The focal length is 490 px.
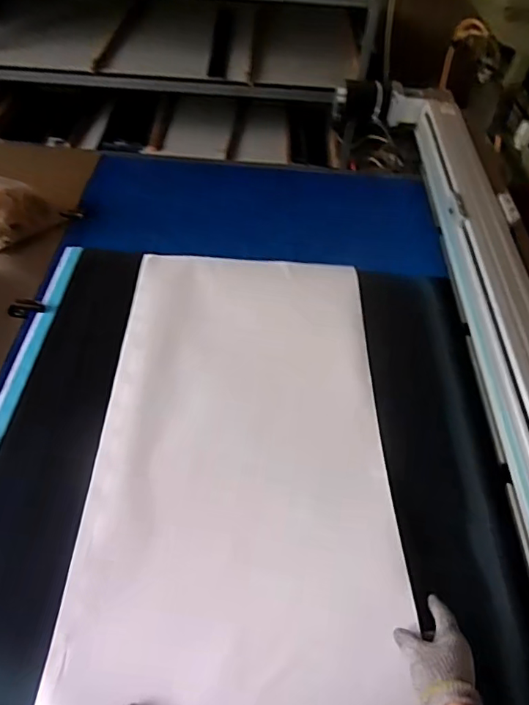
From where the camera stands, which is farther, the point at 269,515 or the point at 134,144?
the point at 134,144

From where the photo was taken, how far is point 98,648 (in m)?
0.574

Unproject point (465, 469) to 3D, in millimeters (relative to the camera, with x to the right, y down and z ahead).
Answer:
(351, 209, 859)

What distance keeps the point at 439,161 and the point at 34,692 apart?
124.4 cm

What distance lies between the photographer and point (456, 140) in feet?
4.037

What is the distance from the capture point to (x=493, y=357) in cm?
81.7

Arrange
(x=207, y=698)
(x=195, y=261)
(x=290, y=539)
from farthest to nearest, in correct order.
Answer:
(x=195, y=261) → (x=290, y=539) → (x=207, y=698)

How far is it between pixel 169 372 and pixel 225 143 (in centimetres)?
186.9

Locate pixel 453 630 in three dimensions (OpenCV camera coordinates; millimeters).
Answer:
(207, 306, 518)

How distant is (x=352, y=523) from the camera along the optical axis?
2.258ft

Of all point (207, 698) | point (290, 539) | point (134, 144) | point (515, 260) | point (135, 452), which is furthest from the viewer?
point (134, 144)

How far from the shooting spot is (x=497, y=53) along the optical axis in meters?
2.174

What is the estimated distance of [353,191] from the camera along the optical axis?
4.303ft

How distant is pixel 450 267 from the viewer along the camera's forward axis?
102.2 centimetres

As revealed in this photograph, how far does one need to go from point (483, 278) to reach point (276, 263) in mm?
413

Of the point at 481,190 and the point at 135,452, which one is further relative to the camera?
the point at 481,190

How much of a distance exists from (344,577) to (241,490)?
20.1cm

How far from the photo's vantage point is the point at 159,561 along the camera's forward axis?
650mm

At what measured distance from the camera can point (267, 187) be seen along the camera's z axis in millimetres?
1334

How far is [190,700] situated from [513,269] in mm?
845

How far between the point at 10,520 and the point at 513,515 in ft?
2.362

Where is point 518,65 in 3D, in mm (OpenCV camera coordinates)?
(975, -1093, 2048)
